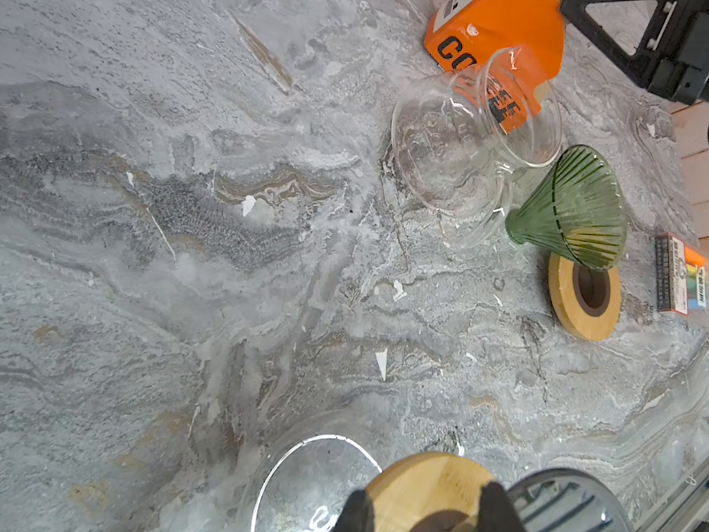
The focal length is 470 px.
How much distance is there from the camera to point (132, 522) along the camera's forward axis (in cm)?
25.7

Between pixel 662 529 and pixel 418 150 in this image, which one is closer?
pixel 418 150

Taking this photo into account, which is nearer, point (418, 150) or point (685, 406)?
point (418, 150)

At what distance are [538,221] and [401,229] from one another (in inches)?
4.33

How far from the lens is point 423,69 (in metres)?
0.387

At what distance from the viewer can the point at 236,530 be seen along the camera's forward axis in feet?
0.912

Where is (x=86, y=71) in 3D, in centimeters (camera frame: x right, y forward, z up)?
(-13.8, 27.0, 9.7)

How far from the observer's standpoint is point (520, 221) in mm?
390

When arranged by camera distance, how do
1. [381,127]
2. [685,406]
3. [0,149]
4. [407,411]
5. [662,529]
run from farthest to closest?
[685,406] → [662,529] → [381,127] → [407,411] → [0,149]

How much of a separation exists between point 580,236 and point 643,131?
296mm

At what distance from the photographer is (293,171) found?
319 millimetres

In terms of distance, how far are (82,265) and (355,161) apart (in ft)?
0.569

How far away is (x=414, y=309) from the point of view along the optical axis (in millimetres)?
352

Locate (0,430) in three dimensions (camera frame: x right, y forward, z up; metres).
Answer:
(-0.152, 0.238, -0.066)

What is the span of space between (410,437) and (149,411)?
16.5 centimetres

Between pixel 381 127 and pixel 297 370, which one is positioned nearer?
pixel 297 370

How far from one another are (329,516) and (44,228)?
0.702ft

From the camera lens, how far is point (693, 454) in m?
0.521

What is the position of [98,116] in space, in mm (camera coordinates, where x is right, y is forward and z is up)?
(-132, 270, 74)

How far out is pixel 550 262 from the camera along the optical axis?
412 mm

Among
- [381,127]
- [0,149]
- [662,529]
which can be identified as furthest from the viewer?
[662,529]

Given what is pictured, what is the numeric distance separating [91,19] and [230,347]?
7.17 inches

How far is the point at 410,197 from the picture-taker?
1.195 ft
